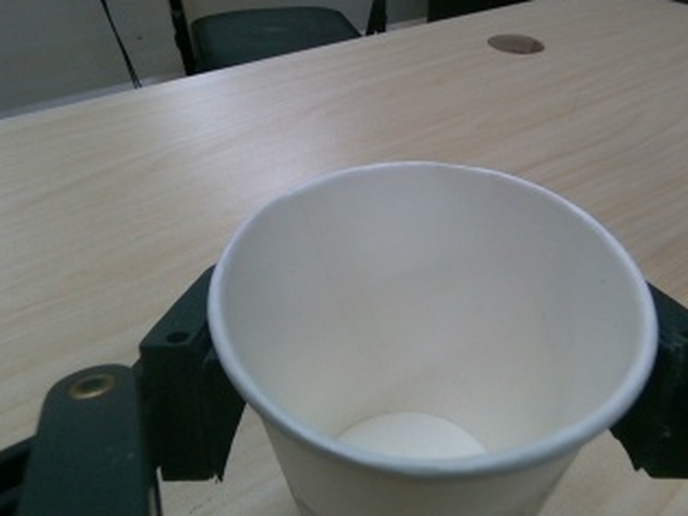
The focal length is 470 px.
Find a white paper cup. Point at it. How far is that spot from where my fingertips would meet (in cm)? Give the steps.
Where the fingertips would meet: at (406, 286), depth ≈ 11.4 cm
White paper cup: at (432, 310), depth ≈ 10.7 cm
Forward = object depth − fingertip depth = 10.7 − 11.4 = -0.7 cm
Right of the fingertips ≈ 0.5 cm
Down from the fingertips ≈ 0.5 cm
Total distance = √(forward² + right² + down²) = √((-0.7)² + 0.5² + 0.5²) = 1.0 cm
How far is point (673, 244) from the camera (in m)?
0.22
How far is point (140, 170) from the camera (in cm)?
25.8
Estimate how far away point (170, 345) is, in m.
0.07
